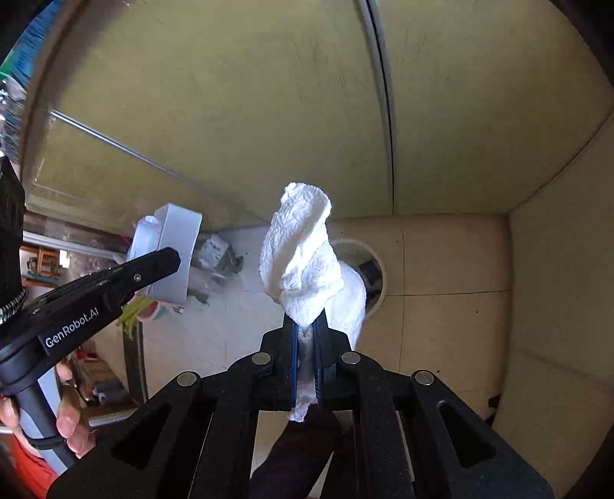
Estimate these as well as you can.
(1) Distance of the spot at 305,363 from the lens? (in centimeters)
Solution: I'd say 9.9 centimeters.
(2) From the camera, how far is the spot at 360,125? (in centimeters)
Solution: Somewhere near 21.6 centimeters.
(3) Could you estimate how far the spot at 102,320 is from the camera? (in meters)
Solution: Roughly 0.090 meters.
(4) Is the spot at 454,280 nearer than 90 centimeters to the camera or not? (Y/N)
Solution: Y
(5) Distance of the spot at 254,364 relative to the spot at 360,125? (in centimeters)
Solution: Somewhere around 23.6 centimeters.
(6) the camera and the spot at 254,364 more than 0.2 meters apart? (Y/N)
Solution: N
